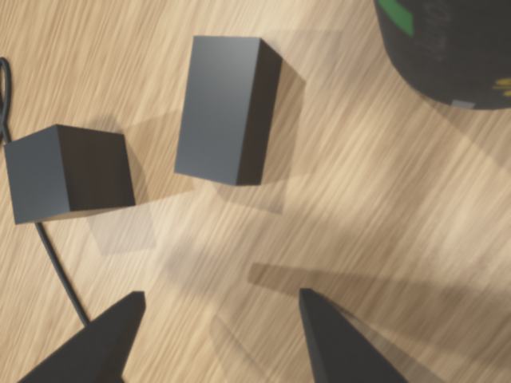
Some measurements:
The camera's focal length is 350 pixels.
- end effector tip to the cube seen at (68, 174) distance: 8.8 cm
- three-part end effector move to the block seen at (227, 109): right by 0.3 cm, up by 7.5 cm and forward by 1.5 cm
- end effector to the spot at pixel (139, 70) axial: 7.4 cm
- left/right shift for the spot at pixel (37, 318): left by 12.7 cm
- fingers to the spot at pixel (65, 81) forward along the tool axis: 9.9 cm
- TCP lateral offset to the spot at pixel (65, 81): left by 9.7 cm
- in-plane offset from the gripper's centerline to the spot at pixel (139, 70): left by 4.6 cm and up by 9.0 cm
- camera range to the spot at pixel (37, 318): 22.8 cm
